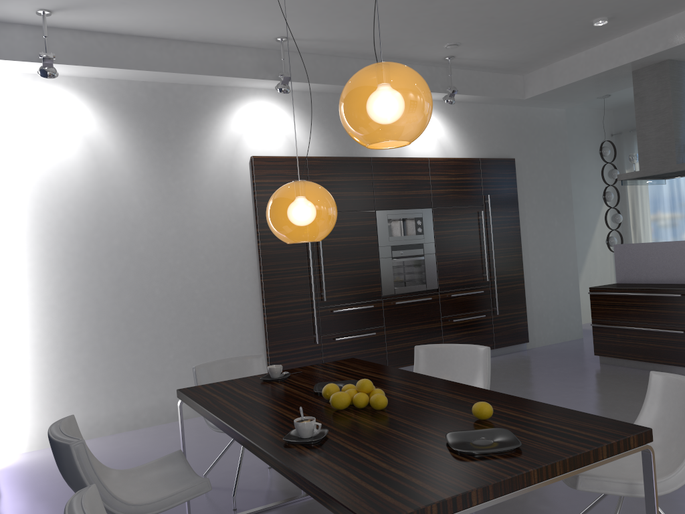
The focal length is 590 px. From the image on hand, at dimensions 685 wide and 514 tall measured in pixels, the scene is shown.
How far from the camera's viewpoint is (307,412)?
2.56m

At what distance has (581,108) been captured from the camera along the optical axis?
31.9 feet

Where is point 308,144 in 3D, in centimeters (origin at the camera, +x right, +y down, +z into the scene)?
(-37, -120, 633)

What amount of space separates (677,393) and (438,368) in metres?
1.56

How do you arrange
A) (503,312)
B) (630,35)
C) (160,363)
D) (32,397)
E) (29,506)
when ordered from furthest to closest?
(503,312) → (630,35) → (160,363) → (32,397) → (29,506)

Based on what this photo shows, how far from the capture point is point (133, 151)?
17.9 feet

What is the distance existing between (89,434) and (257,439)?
3634 mm

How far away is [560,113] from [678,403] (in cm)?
644

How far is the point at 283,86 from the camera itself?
556cm

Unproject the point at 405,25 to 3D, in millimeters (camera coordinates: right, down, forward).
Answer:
(576, -2134, 5461)

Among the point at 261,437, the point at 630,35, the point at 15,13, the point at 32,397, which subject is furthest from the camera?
the point at 630,35

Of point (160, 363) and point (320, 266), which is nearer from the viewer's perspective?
point (160, 363)

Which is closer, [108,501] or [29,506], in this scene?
[108,501]

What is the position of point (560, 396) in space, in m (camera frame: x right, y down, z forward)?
(1.98, 1.27, 5.38)

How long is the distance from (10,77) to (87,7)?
1.02 meters

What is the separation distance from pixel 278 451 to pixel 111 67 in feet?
13.8

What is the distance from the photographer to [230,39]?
5.48 m

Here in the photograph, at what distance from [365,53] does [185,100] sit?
6.26 feet

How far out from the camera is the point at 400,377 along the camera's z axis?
3.12 metres

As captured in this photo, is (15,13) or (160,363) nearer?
(15,13)

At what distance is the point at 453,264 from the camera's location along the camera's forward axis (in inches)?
281

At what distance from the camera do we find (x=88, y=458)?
2.37 m

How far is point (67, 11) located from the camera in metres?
4.62
